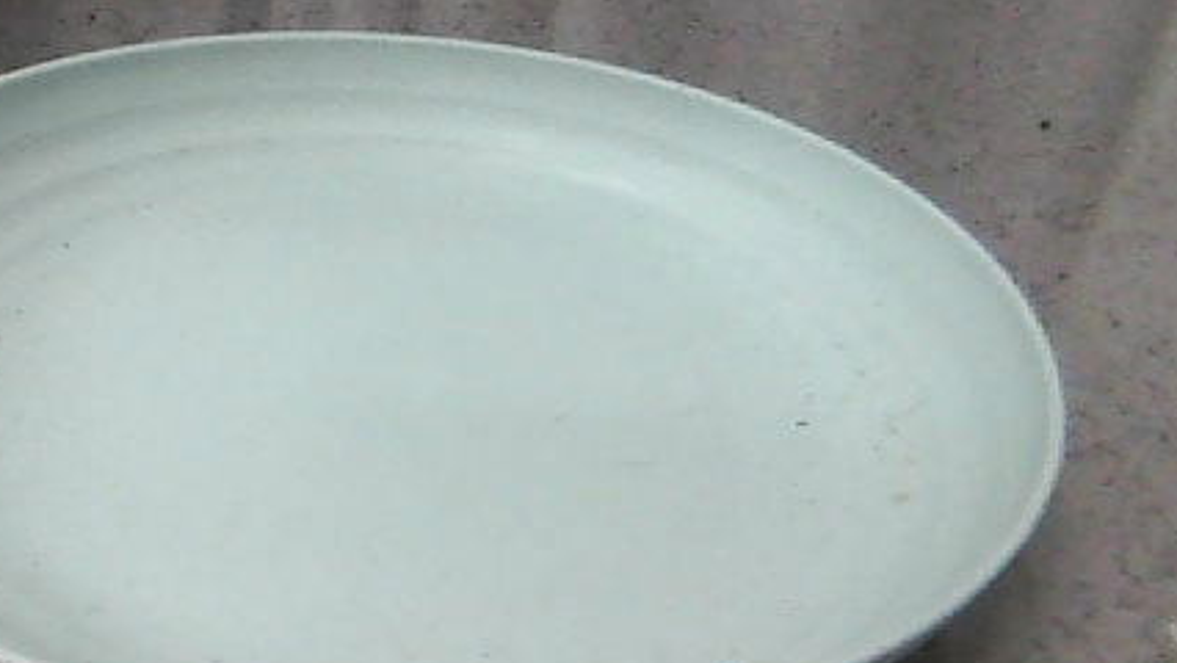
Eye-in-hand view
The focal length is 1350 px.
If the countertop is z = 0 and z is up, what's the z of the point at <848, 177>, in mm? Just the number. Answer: 27
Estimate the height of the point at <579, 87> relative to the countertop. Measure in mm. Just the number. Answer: 25
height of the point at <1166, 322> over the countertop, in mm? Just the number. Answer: 0
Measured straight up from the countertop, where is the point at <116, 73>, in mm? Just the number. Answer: 26
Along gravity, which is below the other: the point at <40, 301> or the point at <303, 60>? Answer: point at <40, 301>
